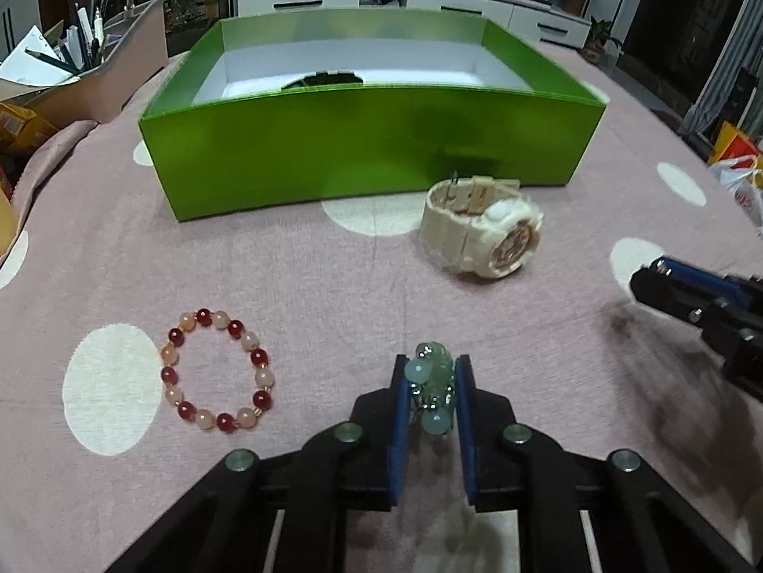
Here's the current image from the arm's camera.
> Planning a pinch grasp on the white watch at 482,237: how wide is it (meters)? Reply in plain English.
The width across the white watch at 482,237 works out to 0.060 m.
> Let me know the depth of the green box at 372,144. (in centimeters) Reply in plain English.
Relative to the camera, the green box at 372,144 sits at a depth of 17.9 cm.
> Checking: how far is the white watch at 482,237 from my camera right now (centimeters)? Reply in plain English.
In camera coordinates, the white watch at 482,237 has a depth of 16.1 cm.
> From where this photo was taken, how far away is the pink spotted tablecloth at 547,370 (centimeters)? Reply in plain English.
The camera sees the pink spotted tablecloth at 547,370 at a depth of 16.1 cm.
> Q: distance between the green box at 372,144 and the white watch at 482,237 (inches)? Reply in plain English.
Taking depth into account, the green box at 372,144 and the white watch at 482,237 are 3.1 in apart.
